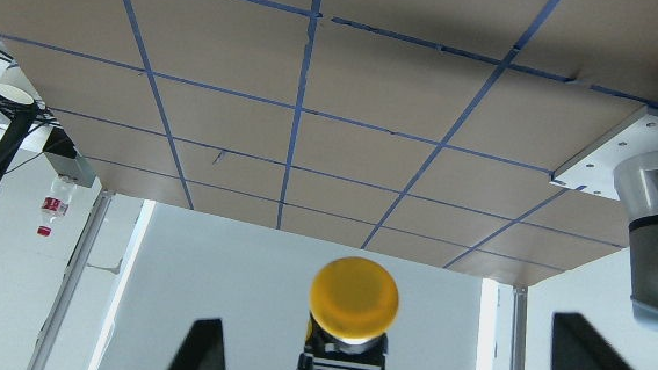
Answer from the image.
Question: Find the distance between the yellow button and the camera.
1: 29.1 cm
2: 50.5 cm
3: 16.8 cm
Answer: 1: 29.1 cm

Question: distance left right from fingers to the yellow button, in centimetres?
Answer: Left: 0.7 cm

